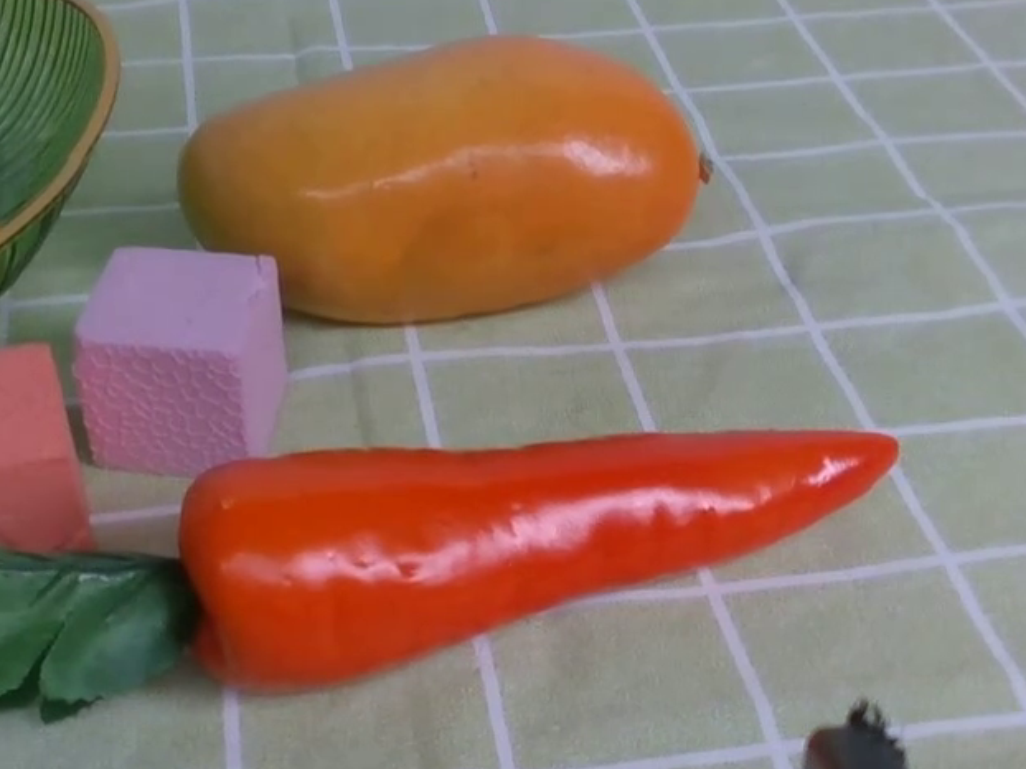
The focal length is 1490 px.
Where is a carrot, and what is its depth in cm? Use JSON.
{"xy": [365, 556], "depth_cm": 26.4}
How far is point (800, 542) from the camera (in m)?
0.311
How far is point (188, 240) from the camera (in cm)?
39.3
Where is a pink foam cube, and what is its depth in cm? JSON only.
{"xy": [182, 358], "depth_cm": 30.2}
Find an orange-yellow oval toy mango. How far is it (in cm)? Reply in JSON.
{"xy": [452, 180], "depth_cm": 33.7}
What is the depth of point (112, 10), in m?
0.493
